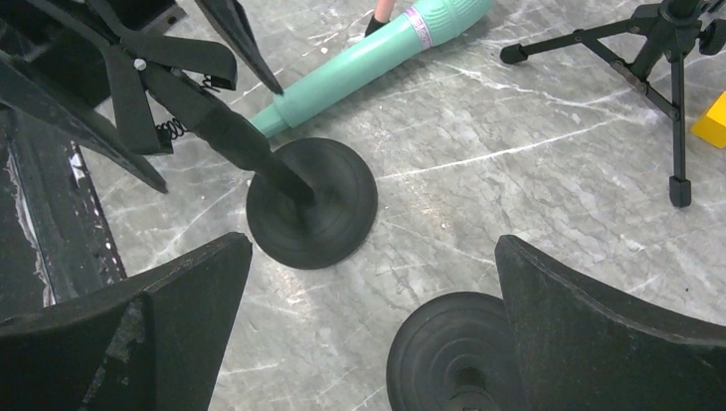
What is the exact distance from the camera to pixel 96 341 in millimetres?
76

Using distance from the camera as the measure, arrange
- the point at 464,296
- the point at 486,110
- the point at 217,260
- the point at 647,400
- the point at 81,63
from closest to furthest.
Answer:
the point at 647,400 → the point at 217,260 → the point at 81,63 → the point at 464,296 → the point at 486,110

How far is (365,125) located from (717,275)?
283mm

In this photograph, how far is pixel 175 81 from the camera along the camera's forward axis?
0.523ft

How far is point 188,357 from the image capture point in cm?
11.0

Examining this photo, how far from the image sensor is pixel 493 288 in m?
0.31

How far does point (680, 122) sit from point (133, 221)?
0.44 metres

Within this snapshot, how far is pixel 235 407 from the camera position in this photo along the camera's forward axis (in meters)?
0.34

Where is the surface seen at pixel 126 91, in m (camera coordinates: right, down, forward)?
(-0.084, -0.041, 0.156)

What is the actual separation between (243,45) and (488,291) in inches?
9.12

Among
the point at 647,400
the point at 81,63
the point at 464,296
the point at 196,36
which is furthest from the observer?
the point at 196,36

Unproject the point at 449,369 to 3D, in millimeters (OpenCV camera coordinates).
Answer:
(59, 112, 294)

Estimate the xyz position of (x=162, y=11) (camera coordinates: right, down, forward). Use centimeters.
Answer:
(-12.3, -11.9, 26.7)

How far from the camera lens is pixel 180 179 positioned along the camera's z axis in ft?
1.32

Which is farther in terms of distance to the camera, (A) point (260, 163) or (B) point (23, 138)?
(B) point (23, 138)

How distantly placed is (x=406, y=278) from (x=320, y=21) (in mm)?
259

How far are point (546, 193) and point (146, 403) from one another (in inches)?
11.81

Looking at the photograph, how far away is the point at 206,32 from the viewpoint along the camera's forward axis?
0.44 metres

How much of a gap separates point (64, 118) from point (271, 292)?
0.19m

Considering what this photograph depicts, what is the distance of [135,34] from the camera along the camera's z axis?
154 millimetres

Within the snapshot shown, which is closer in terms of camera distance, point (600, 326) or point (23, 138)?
point (600, 326)

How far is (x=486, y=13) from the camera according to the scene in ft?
1.16
